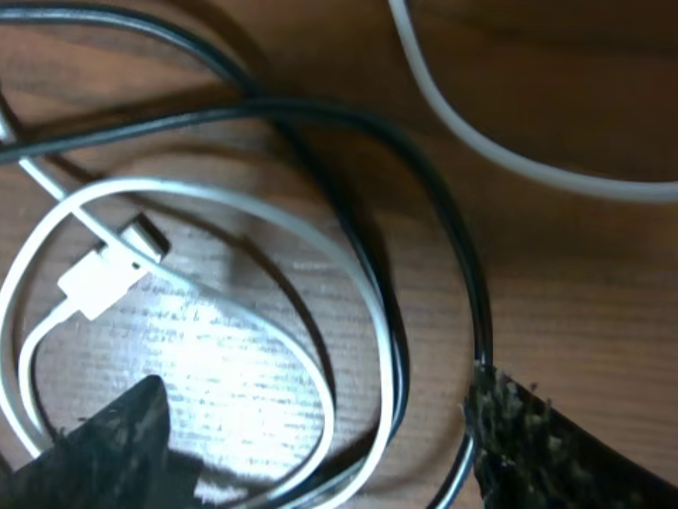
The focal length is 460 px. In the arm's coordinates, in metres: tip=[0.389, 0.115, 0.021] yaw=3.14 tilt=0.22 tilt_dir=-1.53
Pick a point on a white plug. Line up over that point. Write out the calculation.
White plug: pixel (96, 282)
Spot straight below the gripper: (309, 355)
Offset right in the picture ≈ -0.058 m
Offset up in the picture ≈ 0.021 m
Picture right, in the arm's axes = (cos(yaw), sin(yaw)) = (cos(3.14), sin(3.14)) = (-1.000, 0.002)
Picture up, in the arm's axes = (-sin(yaw), cos(yaw)) = (-0.002, -1.000)
Move = offset right · picture right + offset up · picture up = -0.058 · (-1.000, 0.002) + 0.021 · (-0.002, -1.000) = (0.058, -0.021) m
New position = tip + move = (0.389, 0.115) + (0.058, -0.021) = (0.447, 0.094) m
Distance to move = √(0.058² + (-0.021)²) = 0.062 m
Lined up already (within 0.02 m)? 0.062 ≥ 0.02, so no
